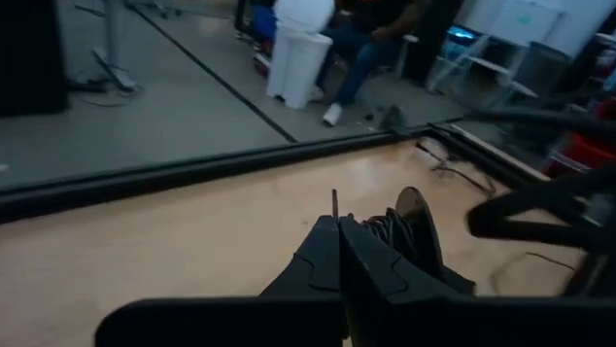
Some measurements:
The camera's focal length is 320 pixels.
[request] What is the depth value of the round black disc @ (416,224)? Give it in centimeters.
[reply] ~13.3 centimeters
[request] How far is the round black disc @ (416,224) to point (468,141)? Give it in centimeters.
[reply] ~56.1 centimeters
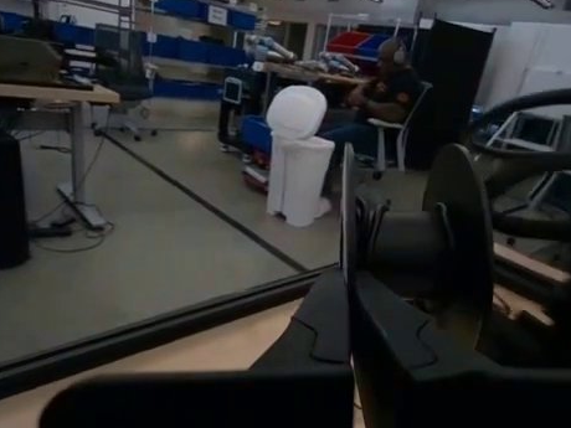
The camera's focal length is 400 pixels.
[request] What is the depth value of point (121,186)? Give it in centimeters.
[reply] ~295.8 centimeters
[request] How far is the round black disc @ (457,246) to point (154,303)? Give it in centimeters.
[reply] ~173.6 centimeters
